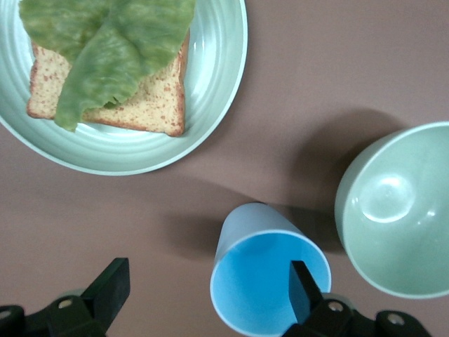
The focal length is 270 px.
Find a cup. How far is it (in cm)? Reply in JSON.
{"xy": [259, 242], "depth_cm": 25.5}
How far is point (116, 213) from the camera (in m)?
0.24
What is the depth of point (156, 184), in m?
0.24
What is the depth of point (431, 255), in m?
0.23
